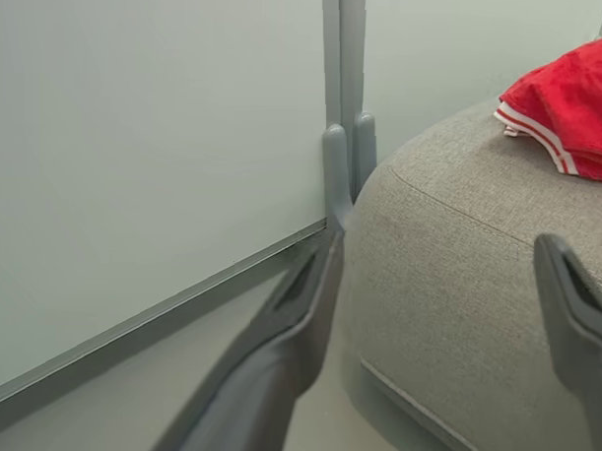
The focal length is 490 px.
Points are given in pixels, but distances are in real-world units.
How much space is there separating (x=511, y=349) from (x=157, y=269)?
1.451 feet

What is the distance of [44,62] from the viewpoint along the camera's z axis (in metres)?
0.47

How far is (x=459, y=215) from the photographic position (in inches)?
14.54

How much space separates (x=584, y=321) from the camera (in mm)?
72

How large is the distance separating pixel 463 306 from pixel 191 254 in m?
0.40

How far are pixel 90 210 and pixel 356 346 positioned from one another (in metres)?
0.31

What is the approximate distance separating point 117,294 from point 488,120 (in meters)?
0.46

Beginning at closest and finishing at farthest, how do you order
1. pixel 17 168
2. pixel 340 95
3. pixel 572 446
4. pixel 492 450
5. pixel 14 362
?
1. pixel 572 446
2. pixel 492 450
3. pixel 17 168
4. pixel 14 362
5. pixel 340 95

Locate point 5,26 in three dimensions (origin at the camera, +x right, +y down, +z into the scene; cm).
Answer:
(-23.1, -16.0, 44.0)

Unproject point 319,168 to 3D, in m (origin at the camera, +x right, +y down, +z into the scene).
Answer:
(0.031, -0.086, 0.741)

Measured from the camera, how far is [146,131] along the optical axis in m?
0.55

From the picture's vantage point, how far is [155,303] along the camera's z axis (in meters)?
0.66

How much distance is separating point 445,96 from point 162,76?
530 mm

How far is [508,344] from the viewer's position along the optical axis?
1.098 feet

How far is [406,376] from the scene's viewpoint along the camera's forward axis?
1.483ft

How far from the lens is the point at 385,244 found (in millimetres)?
420

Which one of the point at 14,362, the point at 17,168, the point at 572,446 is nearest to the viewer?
the point at 572,446

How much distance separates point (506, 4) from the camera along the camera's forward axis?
858 millimetres

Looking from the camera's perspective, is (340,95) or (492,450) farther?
(340,95)

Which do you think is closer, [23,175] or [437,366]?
[437,366]

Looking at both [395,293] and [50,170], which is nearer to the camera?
[395,293]

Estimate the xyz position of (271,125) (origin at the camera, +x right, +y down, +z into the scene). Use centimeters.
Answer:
(-3.4, -13.0, 64.9)

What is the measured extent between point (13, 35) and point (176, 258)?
29.2 cm
